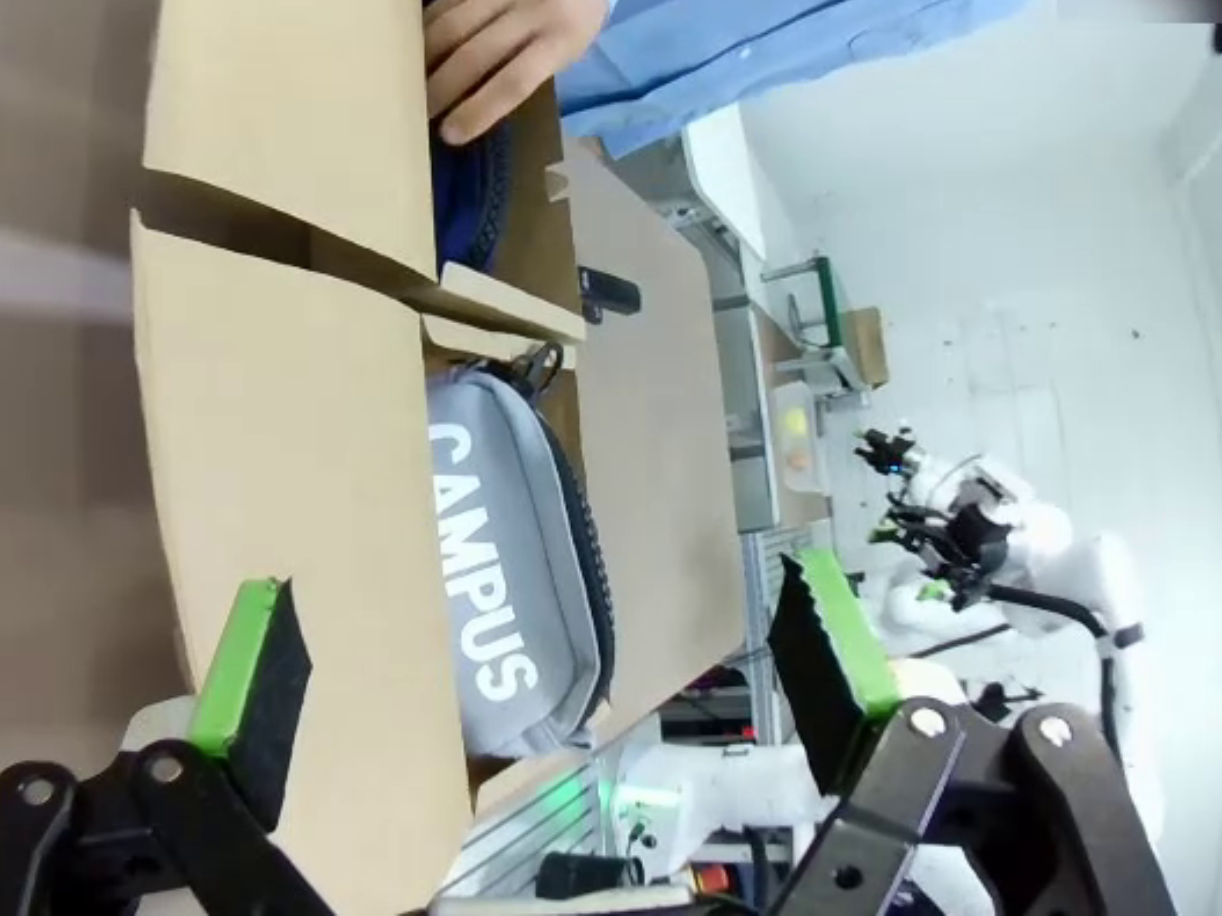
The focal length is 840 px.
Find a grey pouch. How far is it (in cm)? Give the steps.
Position in the image: (511, 592)
Opposite edges: (498, 375), (547, 752)
Size in pixels = √((547 − 498)² + (752 − 375)²) = 380 px
Physical size ≈ 18.8 cm
Depth = focal length × physical size / size in pixels = 840 × 18.8 / 380 = 41.6 cm
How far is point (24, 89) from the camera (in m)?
0.30
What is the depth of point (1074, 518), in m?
2.59
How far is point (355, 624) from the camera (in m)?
0.28
